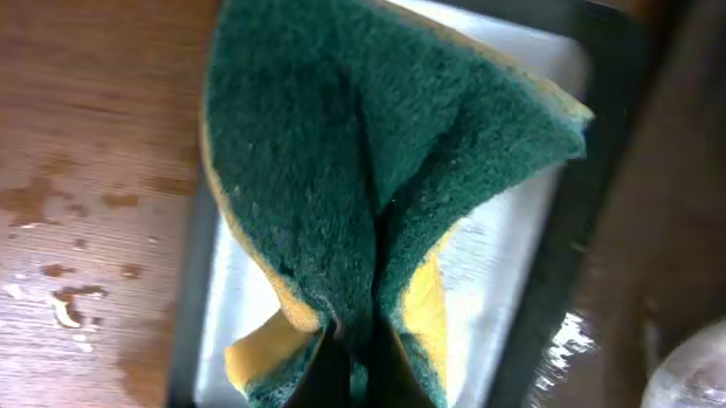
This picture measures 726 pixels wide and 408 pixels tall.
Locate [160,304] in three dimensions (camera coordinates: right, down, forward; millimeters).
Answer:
(-118, 59, 220)

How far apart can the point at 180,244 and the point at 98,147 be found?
6.7cm

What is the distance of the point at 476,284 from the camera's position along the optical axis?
228 millimetres

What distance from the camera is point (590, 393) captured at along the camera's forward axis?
0.251 metres

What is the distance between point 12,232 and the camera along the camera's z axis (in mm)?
207

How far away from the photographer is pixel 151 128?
7.89 inches

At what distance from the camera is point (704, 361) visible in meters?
0.247

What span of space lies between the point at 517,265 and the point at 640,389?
131mm

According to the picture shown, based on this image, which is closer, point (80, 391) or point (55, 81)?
point (55, 81)

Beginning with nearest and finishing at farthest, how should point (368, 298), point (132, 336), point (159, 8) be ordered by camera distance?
point (368, 298) < point (159, 8) < point (132, 336)

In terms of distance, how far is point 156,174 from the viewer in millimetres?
205

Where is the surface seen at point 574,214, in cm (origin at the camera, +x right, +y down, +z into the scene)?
(12.5, 0.6, 22.4)

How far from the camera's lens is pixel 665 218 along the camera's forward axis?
22.9cm

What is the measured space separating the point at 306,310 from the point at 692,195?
0.834 feet

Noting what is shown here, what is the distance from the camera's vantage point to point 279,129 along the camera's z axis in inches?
3.98

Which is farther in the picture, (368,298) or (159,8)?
(159,8)

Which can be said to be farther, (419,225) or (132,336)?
(132,336)

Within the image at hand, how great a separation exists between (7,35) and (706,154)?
38.9 cm

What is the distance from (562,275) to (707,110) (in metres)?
0.126

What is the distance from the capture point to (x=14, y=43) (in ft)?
0.623

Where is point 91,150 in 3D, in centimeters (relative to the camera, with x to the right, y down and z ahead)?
(-14.5, -2.9, 20.1)

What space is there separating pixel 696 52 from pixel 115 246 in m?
0.344

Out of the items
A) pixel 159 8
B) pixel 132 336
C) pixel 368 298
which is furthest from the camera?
pixel 132 336
